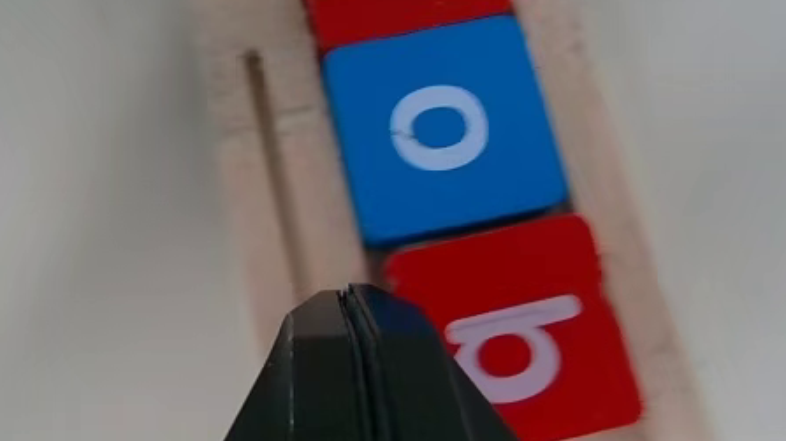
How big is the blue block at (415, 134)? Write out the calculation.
Real span ≈ 3.3 cm
Endpoints: (341, 152), (543, 104)
Apparent span = √((543 − 341)² + (152 − 104)²) = 208 px
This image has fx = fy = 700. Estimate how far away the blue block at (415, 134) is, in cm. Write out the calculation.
Depth = focal length × real span / apparent span = 700 × 3.3 / 208 = 11.1 cm
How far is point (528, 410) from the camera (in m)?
0.102
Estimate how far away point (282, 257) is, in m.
0.115
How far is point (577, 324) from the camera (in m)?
0.104
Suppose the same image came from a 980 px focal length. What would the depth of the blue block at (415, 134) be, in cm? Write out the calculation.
Depth = focal length × real span / apparent span = 980 × 3.3 / 208 = 15.5 cm
